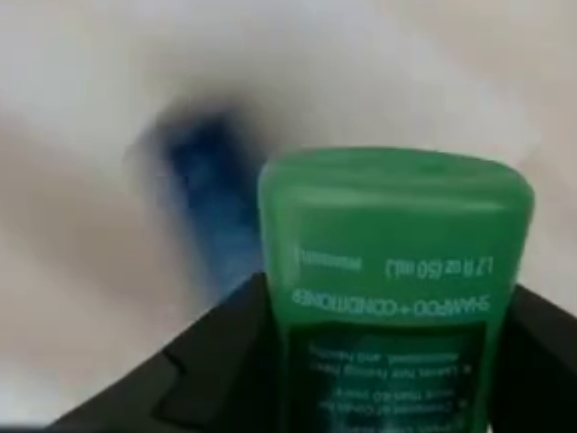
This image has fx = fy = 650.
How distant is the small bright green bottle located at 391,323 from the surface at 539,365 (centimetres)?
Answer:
1.8
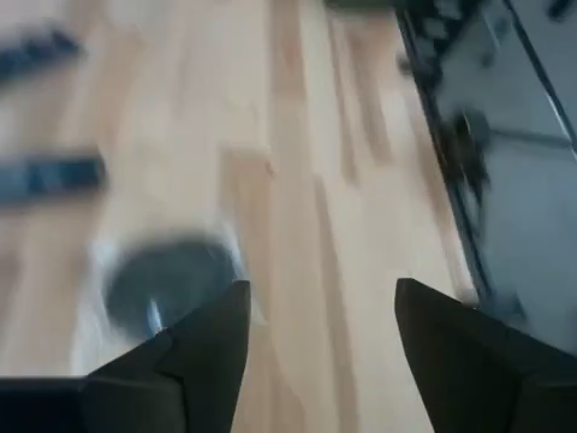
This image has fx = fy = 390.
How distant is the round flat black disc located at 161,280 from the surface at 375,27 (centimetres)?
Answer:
44.4
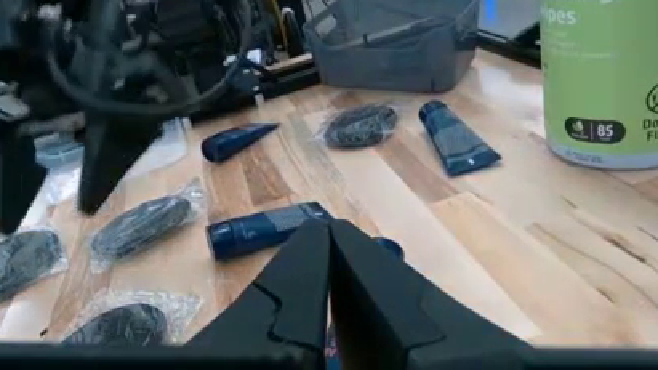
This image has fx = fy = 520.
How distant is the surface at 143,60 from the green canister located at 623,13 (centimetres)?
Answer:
32.2
